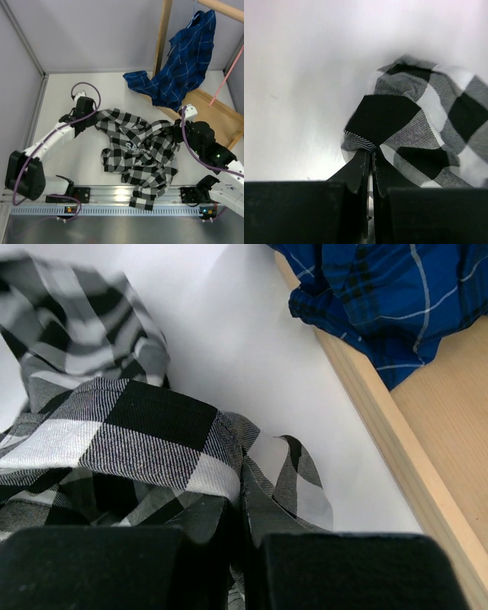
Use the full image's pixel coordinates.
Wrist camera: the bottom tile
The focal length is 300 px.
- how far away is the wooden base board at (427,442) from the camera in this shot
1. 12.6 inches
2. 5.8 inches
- 1
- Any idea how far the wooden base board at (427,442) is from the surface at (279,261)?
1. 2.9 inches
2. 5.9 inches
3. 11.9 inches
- 3
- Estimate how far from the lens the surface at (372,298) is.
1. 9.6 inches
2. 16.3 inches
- 1
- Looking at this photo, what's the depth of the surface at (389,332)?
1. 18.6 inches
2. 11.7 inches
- 2
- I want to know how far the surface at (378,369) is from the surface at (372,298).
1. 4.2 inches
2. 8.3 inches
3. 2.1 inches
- 1
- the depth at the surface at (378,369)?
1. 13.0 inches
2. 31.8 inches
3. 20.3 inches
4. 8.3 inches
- 1
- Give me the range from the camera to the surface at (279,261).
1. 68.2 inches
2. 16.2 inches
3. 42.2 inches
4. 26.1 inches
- 2
